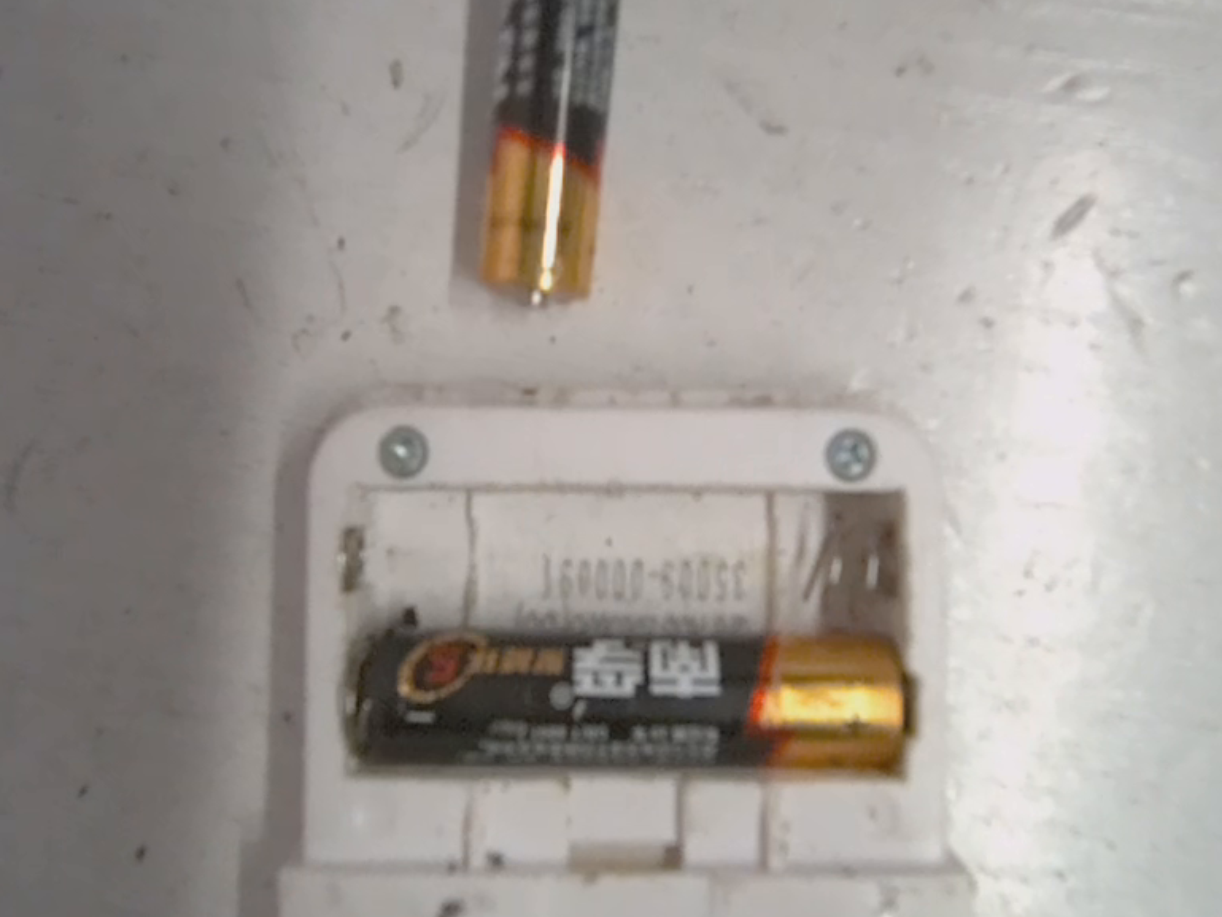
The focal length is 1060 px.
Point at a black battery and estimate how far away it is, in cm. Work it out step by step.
Pixel: (658, 703)
Edge pixels: (350, 697), (911, 705)
Size in the image = √((911 - 350)² + (705 - 697)²) = 561 px
Real size ≈ 4.4 cm
Depth = focal length × real size / size in the image = 1060 × 4.4 / 561 = 8.3 cm
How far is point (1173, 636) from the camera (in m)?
0.099
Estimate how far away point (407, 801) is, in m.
0.083
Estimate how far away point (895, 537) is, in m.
0.086
